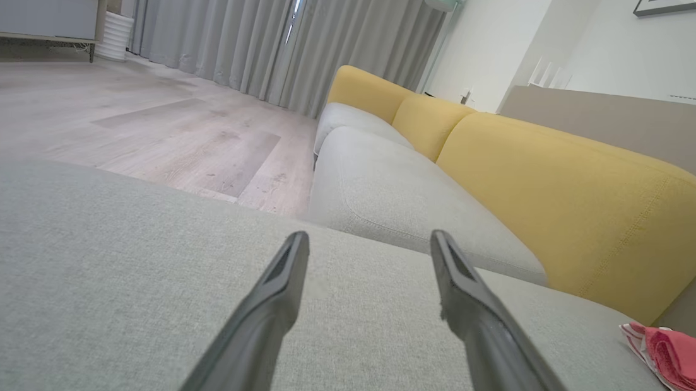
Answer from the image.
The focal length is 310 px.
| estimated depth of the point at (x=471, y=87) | 221.5 centimetres |
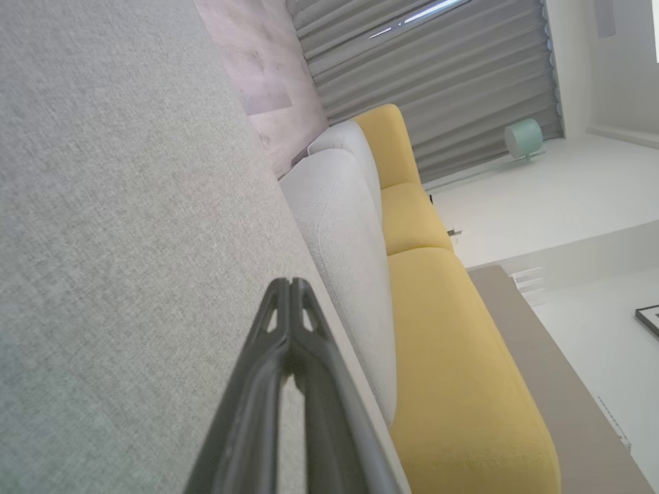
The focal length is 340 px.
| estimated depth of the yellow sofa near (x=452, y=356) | 102.5 centimetres |
